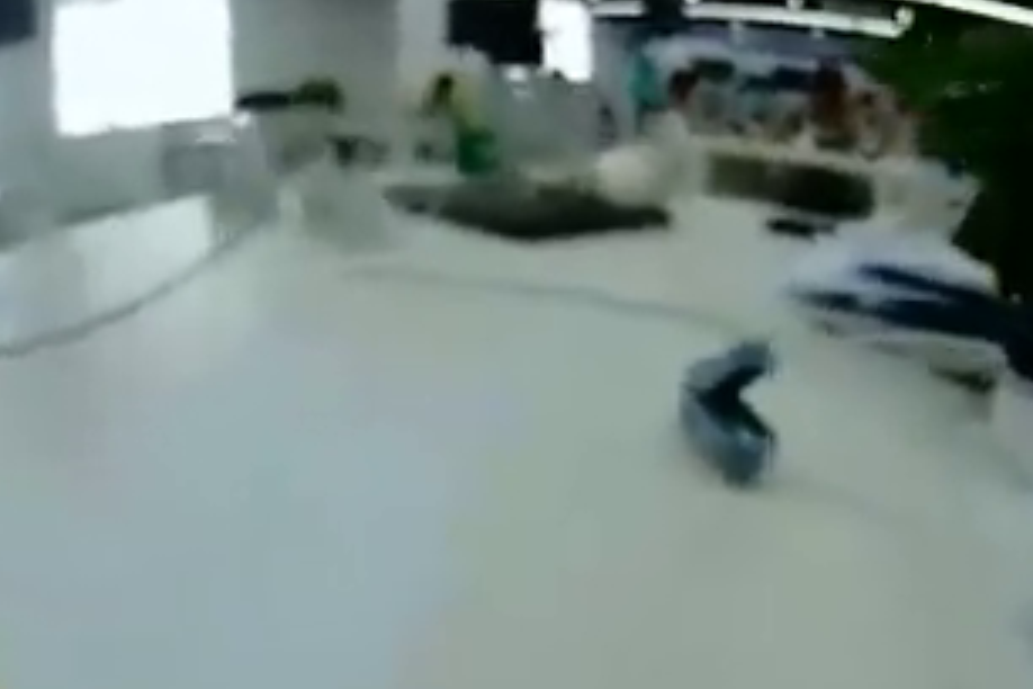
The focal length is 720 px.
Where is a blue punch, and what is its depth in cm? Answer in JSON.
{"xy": [727, 430], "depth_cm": 30.2}
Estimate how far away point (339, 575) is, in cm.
24.7
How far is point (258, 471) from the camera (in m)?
0.313
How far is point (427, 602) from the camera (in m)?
0.235
